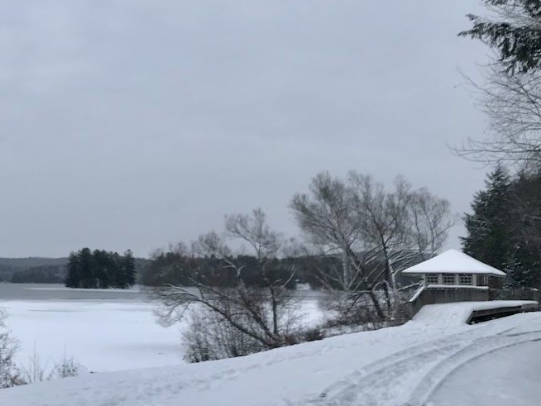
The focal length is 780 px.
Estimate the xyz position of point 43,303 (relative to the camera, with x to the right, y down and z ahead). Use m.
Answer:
(-19.36, 8.63, 64.31)

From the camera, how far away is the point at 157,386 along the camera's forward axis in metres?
10.7

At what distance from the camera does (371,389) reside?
11236 mm

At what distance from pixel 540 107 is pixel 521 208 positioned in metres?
34.2

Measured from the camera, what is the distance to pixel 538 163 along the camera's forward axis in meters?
19.4

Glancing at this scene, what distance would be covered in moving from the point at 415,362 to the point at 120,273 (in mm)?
64860

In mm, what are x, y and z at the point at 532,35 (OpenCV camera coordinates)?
(4631, -3047, 14987)

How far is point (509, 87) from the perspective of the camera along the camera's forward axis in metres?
17.6

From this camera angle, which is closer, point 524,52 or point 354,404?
point 354,404

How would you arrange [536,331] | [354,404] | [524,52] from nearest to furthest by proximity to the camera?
[354,404], [524,52], [536,331]

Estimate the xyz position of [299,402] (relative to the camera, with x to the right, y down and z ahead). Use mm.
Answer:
(303, 2446, 9857)

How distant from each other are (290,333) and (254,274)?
3886 millimetres

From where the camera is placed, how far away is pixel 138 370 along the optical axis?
12226mm

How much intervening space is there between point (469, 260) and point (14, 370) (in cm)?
3347

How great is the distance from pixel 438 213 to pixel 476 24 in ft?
170

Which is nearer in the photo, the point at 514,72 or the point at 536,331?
the point at 514,72

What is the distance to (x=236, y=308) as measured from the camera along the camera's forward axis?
122 ft

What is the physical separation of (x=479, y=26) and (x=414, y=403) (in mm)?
8325

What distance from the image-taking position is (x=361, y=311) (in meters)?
44.4

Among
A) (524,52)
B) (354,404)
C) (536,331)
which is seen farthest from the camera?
(536,331)

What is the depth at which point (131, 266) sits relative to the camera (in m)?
75.8

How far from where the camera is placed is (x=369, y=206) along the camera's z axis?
157 ft

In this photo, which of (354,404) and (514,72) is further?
(514,72)
